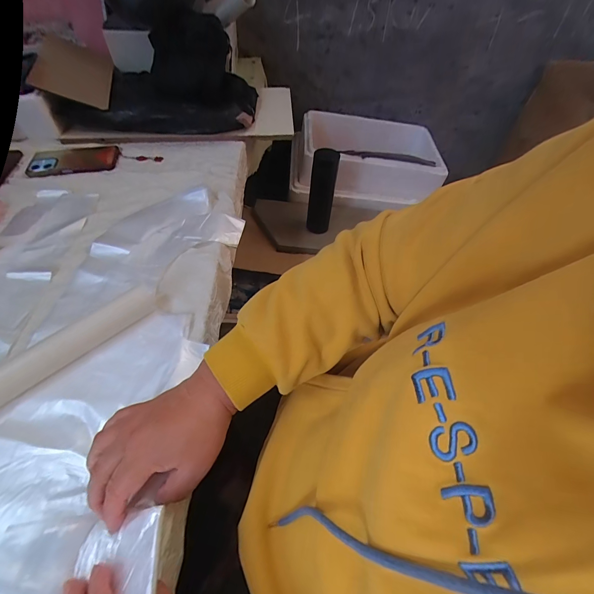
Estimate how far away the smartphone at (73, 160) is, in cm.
63.2
